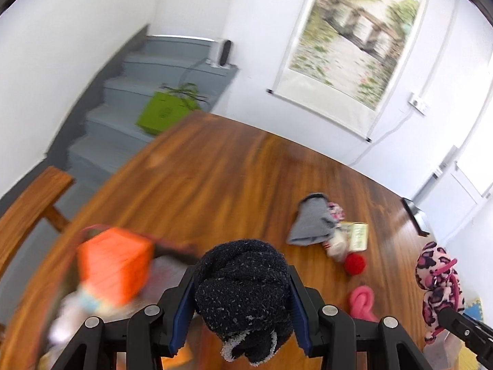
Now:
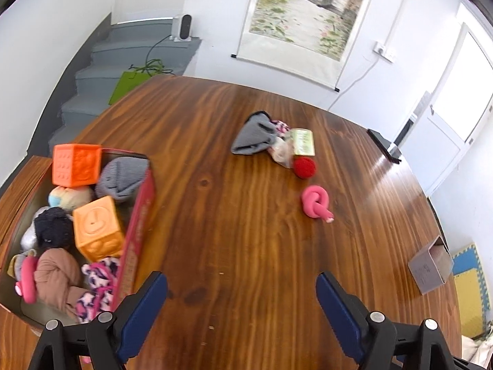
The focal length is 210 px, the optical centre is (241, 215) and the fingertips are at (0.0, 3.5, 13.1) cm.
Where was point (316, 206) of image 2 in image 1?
[363, 310]
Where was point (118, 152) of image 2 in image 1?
[171, 247]
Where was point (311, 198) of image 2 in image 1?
[359, 301]
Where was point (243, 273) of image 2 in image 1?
out of view
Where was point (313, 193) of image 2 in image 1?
[361, 295]
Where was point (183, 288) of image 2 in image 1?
out of view
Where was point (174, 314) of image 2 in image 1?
out of view
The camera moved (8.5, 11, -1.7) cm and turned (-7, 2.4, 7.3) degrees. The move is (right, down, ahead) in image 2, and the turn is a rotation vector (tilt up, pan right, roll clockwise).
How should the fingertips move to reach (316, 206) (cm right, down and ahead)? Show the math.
Match in image 1: (363, 310)
Lens distortion: too large to triangulate
Estimated depth ≈ 31.0 cm
Right of the camera ≈ 11.7 cm
Down from the camera ≈ -1.3 cm
From the fingertips = (right, down, depth) - fingertips = (11.7, -1.3, 31.0) - (0.0, 3.5, 13.1) = (11.7, -4.8, 17.9) cm
Between the fingers? no
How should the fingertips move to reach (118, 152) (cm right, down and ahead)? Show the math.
Match in image 1: (171, 247)
Lens distortion: too large to triangulate
Estimated depth ≈ 25.4 cm
Right of the camera ≈ -17.5 cm
Down from the camera ≈ -9.0 cm
From the fingertips = (right, down, depth) - fingertips = (-17.5, -9.0, 25.4) - (0.0, 3.5, 13.1) = (-17.5, -12.5, 12.3) cm
Between the fingers? no
